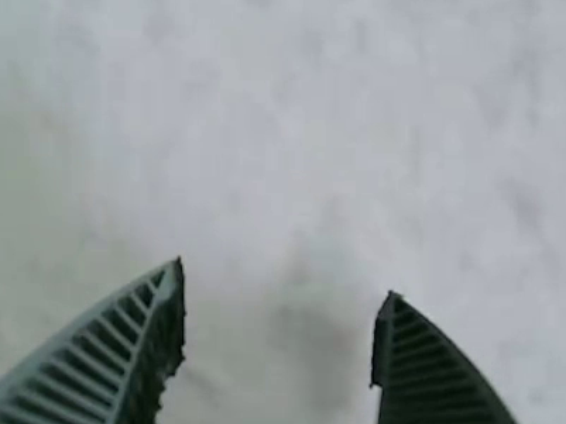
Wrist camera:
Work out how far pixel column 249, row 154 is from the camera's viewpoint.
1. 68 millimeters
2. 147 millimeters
2. 147 millimeters
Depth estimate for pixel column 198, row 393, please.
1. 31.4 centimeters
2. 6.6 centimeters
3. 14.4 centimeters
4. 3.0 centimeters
3. 14.4 centimeters
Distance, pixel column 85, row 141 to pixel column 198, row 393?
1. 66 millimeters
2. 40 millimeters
1. 66 millimeters
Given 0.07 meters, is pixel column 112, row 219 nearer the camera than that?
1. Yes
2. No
2. No
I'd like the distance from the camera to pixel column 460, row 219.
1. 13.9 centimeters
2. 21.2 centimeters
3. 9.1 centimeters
1. 13.9 centimeters
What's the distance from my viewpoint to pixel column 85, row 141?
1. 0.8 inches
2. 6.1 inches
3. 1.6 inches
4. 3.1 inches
2. 6.1 inches
